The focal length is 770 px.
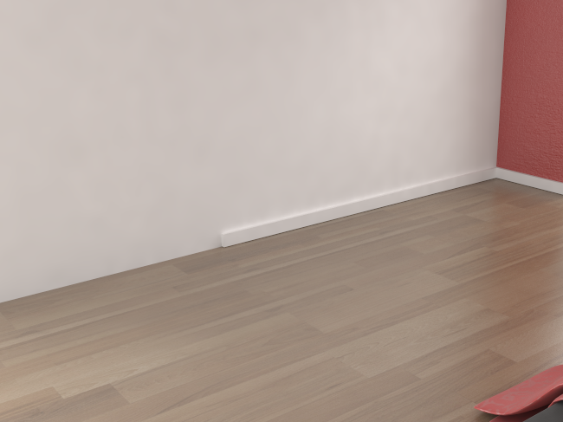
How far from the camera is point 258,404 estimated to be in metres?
2.22

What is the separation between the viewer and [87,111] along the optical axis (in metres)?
2.95

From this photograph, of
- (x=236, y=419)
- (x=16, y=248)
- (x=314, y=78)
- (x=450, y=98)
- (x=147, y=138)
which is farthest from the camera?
(x=450, y=98)

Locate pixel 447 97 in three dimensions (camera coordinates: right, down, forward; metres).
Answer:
(0.90, -0.61, 4.12)

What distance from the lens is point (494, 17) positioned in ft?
13.7

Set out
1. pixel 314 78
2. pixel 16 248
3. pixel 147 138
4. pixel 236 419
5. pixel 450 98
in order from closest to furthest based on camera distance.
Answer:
pixel 236 419
pixel 16 248
pixel 147 138
pixel 314 78
pixel 450 98

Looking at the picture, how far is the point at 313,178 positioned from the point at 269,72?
23.0 inches

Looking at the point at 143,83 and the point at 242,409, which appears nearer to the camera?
the point at 242,409

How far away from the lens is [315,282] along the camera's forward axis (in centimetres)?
306

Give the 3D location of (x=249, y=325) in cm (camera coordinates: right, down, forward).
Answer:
(-11, 40, 271)

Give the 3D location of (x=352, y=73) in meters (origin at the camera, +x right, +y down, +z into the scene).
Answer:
(0.35, -0.67, 3.68)

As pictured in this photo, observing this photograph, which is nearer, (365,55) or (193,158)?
(193,158)

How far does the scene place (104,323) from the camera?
274 centimetres

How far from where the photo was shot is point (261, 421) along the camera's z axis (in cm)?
214

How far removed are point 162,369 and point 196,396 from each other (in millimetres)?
203

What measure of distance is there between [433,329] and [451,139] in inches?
71.4

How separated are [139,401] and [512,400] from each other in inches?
41.6

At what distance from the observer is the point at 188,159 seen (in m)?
3.26

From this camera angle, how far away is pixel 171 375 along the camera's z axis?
2.39m

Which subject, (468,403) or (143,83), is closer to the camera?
(468,403)

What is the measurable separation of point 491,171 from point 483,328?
1.99 meters

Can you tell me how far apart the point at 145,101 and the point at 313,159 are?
0.94 metres

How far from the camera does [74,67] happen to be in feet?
9.44
